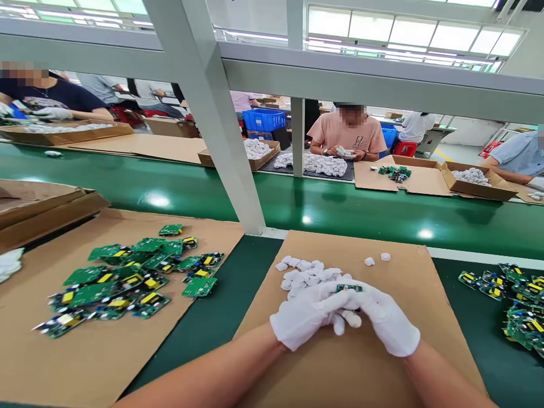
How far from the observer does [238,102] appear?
3128 mm

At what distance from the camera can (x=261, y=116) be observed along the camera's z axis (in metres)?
3.136

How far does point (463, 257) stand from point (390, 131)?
2.957 m

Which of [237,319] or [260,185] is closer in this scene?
[237,319]

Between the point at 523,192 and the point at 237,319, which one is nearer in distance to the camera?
the point at 237,319

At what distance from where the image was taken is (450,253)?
0.335 m

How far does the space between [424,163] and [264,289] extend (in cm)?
162.9

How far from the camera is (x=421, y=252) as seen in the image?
356 mm

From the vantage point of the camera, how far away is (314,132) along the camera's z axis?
3.801 ft

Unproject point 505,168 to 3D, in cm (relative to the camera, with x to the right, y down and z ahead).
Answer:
(143.9, -31.3, 70.0)

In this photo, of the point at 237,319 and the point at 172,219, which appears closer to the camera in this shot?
the point at 237,319

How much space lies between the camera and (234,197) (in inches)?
15.69

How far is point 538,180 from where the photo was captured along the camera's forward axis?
0.526 metres

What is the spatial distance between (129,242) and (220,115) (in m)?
0.544

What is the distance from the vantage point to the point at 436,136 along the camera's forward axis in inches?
106.78

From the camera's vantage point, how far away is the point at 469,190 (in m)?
0.560

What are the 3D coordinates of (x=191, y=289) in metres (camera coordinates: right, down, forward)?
(-0.137, 0.209, 0.393)

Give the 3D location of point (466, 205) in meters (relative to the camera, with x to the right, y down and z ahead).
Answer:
(0.876, 0.007, 0.573)

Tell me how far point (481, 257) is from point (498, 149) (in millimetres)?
1065

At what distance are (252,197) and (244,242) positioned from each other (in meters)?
0.175

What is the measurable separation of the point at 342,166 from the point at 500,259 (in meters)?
0.725
